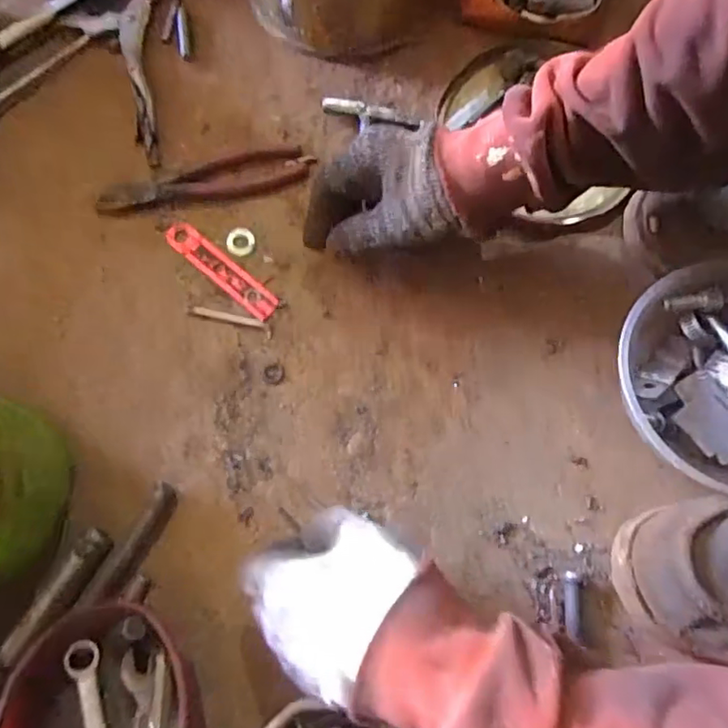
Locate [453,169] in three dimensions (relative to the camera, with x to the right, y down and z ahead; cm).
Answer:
(5.8, -12.7, 38.3)

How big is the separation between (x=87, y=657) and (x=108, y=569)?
0.056 metres

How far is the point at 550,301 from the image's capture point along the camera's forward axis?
49.0 centimetres

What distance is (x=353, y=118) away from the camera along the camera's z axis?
0.519 metres

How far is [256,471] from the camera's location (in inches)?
17.62

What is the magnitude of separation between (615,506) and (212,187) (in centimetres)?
41.1

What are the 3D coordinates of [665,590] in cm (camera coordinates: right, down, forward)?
(19.4, 14.6, 37.8)

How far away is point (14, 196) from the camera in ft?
1.614

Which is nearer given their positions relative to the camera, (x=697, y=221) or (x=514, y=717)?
(x=514, y=717)

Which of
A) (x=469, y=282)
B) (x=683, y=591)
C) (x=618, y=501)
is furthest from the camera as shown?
(x=469, y=282)

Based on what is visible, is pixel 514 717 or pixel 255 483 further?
pixel 255 483

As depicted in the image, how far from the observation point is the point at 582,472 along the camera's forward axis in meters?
0.451

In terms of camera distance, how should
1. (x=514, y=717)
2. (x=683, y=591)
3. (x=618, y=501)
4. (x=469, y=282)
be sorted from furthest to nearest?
(x=469, y=282) > (x=618, y=501) > (x=683, y=591) > (x=514, y=717)

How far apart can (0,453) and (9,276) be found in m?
0.143

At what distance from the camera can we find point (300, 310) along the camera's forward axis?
1.567 feet

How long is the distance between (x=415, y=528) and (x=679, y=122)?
314 millimetres

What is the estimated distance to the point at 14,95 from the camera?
0.502 m

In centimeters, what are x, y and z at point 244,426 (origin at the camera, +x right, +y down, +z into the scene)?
(-9.3, 4.8, 45.5)

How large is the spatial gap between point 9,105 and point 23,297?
0.553 feet

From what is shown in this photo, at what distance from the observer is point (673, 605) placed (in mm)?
376

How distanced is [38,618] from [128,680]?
0.073 metres

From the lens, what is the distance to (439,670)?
0.940 feet

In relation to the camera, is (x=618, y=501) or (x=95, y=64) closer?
(x=618, y=501)
